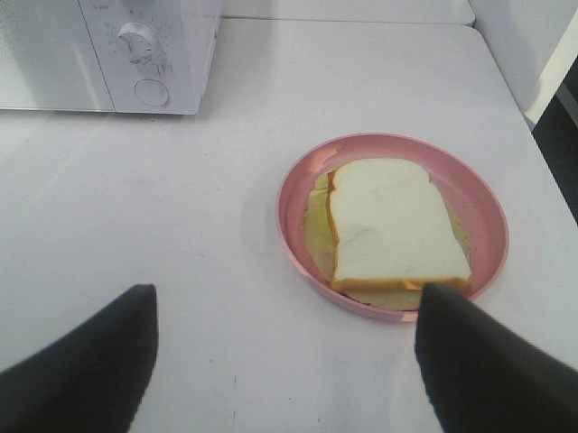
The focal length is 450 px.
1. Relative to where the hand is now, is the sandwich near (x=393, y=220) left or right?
right
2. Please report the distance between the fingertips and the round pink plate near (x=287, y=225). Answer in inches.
12.0 inches
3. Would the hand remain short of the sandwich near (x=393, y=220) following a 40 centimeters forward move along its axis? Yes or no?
no
